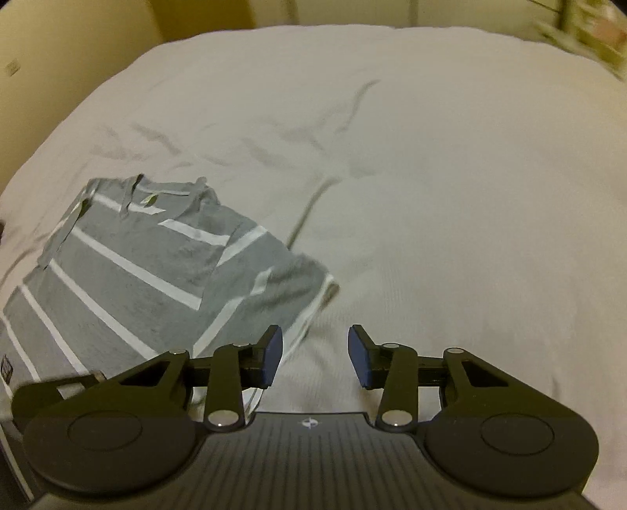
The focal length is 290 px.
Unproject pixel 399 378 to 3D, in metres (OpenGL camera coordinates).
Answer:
(0.024, -0.030, -0.072)

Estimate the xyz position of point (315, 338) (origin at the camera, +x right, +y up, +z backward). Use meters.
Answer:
(0.006, -0.061, -0.244)

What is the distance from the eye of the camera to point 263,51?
57.8cm

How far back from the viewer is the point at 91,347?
0.925 ft

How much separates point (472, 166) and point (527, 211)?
0.250 ft

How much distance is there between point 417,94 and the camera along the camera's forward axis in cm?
34.0

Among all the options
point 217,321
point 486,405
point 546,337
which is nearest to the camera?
point 486,405

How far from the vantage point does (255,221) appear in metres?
0.332

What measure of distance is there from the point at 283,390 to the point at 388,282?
12.5 centimetres

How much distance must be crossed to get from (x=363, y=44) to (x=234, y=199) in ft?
1.587

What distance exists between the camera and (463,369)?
2.86 inches

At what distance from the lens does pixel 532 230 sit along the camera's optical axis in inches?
8.50

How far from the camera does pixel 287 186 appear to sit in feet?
1.134

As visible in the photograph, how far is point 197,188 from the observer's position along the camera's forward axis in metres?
0.376

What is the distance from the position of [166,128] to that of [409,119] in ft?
1.461

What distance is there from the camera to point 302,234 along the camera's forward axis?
300 millimetres

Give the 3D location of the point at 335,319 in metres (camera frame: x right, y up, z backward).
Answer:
(0.023, -0.045, -0.245)

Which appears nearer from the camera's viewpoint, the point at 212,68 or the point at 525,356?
the point at 525,356

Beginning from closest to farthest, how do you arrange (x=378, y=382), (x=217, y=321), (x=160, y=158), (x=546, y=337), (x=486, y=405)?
(x=486, y=405) < (x=378, y=382) < (x=546, y=337) < (x=217, y=321) < (x=160, y=158)

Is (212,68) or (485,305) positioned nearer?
(485,305)

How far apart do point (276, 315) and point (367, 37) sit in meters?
0.655

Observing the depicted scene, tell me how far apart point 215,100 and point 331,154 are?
1.066 ft

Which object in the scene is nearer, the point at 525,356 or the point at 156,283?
the point at 525,356
